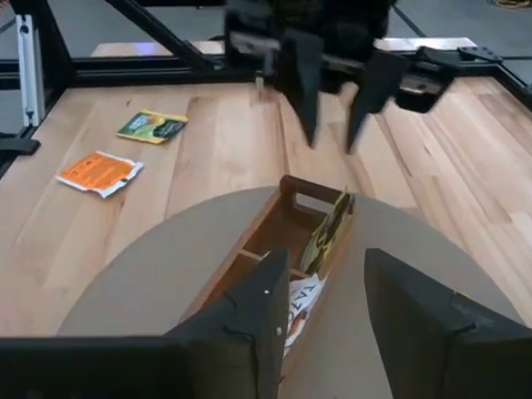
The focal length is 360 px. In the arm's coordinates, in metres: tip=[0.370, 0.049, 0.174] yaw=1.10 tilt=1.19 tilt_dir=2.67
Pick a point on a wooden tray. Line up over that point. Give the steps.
Wooden tray: pixel (286, 222)
Where the gripper would land: below the image
Offset right in the image ≈ -0.020 m
Offset up in the image ≈ 0.167 m
Image right, in the arm's axes = (cos(yaw), sin(yaw)) = (cos(1.10), sin(1.10)) = (0.454, 0.891)
Image up, in the arm's axes = (-sin(yaw), cos(yaw)) = (-0.891, 0.454)
Move = offset right · image right + offset up · image up = -0.020 · (0.454, 0.891) + 0.167 · (-0.891, 0.454) = (-0.158, 0.058) m
New position = tip + move = (0.370, 0.049) + (-0.158, 0.058) = (0.212, 0.107) m
Distance to move = √((-0.158)² + 0.058²) = 0.168 m
Already lined up (within 0.02 m)? 0.168 ≥ 0.02, so no
